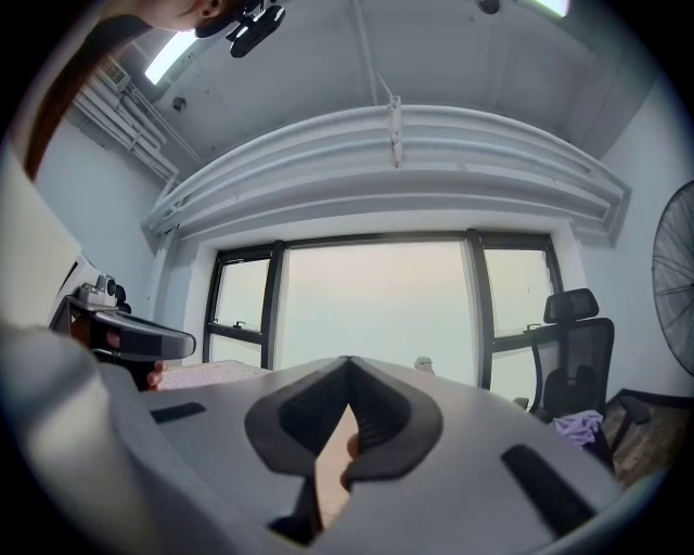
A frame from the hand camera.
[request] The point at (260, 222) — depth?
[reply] 1243 millimeters.
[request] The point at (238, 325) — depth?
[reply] 1411 millimeters.
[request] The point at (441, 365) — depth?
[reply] 998 millimeters.
